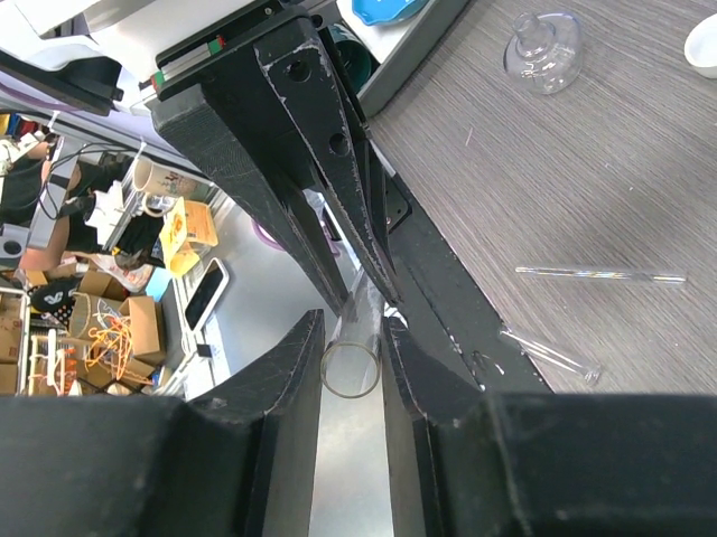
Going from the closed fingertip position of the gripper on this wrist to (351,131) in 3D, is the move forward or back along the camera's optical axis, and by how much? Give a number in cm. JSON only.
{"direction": "forward", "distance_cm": 3.8}

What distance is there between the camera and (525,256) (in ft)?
1.502

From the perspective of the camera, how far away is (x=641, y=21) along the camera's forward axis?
42.5 centimetres

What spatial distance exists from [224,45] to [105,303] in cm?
334.4

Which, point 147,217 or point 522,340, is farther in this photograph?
point 147,217

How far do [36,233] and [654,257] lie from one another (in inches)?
35.43

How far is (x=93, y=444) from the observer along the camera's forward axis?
3.1 centimetres

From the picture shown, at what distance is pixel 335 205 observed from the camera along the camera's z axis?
0.629 ft

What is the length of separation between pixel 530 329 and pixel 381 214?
0.282 m

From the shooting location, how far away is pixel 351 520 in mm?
542

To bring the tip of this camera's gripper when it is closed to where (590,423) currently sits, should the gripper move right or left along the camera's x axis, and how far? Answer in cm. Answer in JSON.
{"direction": "right", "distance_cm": 2.0}

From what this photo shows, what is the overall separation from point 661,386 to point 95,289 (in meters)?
3.552

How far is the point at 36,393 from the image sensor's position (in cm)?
280.2

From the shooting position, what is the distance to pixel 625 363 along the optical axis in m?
0.376

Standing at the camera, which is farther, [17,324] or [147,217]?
[17,324]

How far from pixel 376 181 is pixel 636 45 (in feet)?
1.214

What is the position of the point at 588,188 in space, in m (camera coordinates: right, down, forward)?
(0.224, -0.078, 0.427)

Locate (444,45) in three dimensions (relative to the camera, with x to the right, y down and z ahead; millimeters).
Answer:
(115, -305, 596)

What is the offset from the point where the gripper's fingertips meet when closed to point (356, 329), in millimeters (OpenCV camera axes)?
(2, 3, 1)

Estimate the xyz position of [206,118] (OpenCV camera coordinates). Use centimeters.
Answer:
(-5.4, -5.3, 15.3)

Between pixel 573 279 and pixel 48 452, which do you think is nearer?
pixel 48 452

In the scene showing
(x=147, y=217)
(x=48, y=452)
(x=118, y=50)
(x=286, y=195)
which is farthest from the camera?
(x=147, y=217)

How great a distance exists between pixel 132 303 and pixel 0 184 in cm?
112.4

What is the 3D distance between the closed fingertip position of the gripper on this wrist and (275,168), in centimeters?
8.9

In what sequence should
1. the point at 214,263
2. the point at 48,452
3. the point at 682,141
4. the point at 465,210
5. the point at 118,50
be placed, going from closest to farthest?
the point at 48,452 < the point at 118,50 < the point at 682,141 < the point at 465,210 < the point at 214,263

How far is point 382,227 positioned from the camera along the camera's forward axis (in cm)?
22.1

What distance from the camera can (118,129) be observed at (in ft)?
2.395
